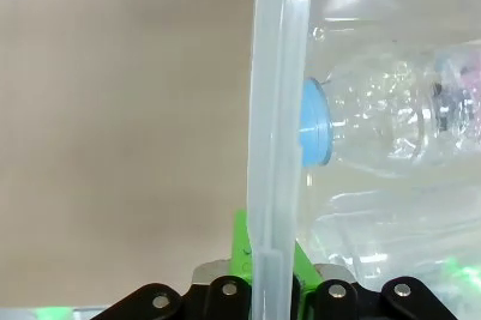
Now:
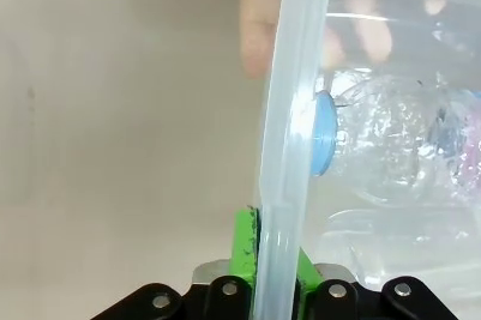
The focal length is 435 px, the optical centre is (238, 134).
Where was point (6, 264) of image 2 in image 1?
out of view
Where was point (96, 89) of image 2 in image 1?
out of view
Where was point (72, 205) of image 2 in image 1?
out of view
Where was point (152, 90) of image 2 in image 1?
out of view
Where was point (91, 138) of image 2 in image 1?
out of view
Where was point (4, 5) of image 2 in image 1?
out of view
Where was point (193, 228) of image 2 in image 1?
out of view
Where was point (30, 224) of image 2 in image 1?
out of view
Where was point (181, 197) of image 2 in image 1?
out of view
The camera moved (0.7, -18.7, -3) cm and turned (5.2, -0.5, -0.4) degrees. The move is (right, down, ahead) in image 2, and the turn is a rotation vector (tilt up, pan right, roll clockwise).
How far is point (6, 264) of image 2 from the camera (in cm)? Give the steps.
In image 1: out of view, so can't triangulate
Estimated depth ≈ 34.1 cm
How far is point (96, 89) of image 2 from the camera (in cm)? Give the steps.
In image 1: out of view, so can't triangulate
Estimated depth ≈ 33.4 cm
